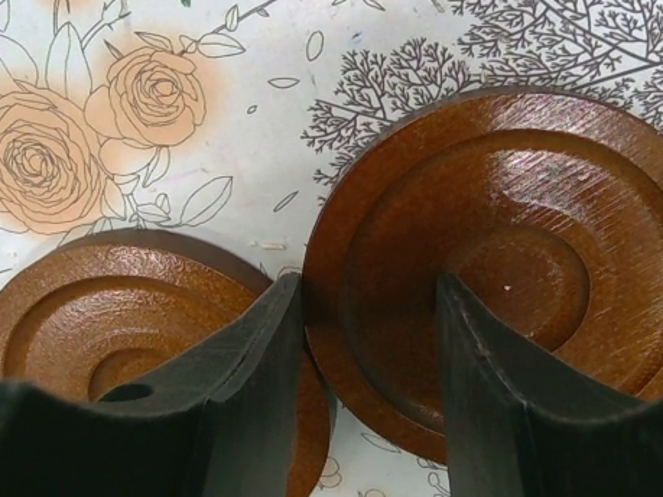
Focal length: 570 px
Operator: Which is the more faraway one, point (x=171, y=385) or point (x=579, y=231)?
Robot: point (x=579, y=231)
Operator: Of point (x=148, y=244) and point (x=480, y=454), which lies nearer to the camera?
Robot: point (x=480, y=454)
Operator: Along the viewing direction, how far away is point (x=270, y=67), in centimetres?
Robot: 14.2 cm
